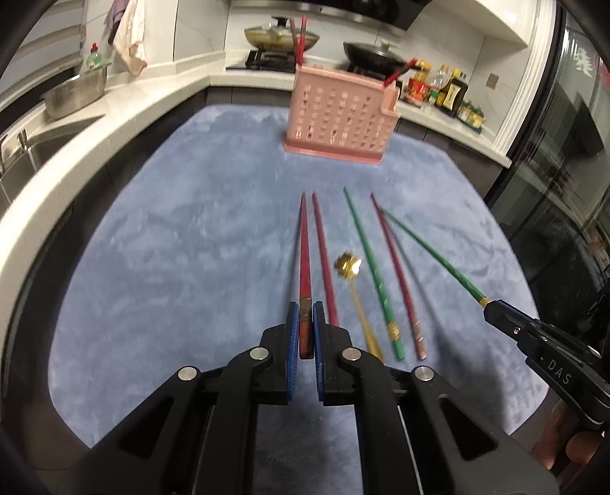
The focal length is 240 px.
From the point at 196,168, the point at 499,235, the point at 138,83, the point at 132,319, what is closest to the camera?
the point at 132,319

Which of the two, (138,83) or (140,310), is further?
(138,83)

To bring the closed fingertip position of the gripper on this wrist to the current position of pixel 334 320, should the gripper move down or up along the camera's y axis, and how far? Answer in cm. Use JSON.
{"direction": "down", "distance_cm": 3.1}

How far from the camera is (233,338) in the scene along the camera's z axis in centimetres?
17.8

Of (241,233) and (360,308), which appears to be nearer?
(360,308)

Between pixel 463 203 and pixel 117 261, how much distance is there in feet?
1.89

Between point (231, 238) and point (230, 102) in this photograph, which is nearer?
point (231, 238)

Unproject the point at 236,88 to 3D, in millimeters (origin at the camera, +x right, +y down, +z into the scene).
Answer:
(-224, -518, 614)

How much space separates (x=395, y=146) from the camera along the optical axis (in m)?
0.49

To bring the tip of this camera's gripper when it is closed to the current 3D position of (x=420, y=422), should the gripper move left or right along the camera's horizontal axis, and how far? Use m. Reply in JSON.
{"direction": "right", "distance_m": 0.031}

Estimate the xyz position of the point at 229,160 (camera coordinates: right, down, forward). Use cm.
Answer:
(-11.7, -13.2, 33.0)

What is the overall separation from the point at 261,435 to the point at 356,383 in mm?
129

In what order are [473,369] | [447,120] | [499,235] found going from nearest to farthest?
[473,369]
[499,235]
[447,120]

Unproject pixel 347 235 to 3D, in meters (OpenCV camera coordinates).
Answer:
(0.049, -0.014, 0.274)

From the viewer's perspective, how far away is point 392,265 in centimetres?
25.7

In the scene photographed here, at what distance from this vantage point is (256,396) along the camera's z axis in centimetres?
6.0

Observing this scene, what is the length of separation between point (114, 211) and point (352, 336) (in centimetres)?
32.3

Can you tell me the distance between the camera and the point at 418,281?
0.818 ft

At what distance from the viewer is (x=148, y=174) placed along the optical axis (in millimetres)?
284

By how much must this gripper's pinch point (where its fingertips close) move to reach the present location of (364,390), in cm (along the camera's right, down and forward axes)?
(1.7, 0.5, -7.5)

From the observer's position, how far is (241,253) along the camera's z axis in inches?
9.08

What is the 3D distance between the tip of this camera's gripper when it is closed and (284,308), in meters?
0.08

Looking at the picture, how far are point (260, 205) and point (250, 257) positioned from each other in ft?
0.26

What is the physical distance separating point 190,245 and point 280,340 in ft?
0.60

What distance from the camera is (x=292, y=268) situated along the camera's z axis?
0.23 meters

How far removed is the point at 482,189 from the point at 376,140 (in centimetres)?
93.3

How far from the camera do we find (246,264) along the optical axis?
224mm
